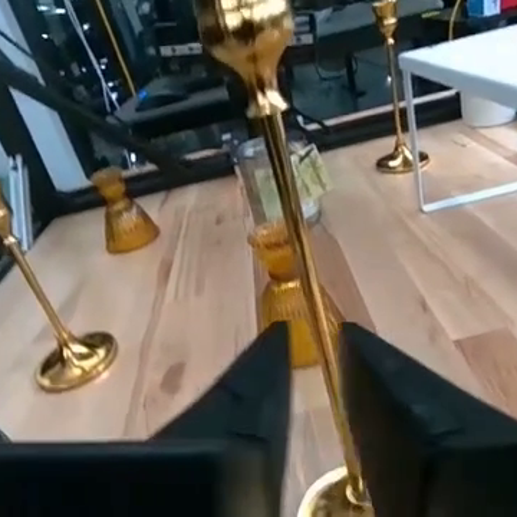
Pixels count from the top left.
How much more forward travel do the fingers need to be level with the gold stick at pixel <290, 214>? Roughly 38mm.
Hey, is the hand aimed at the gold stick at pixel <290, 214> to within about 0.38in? No
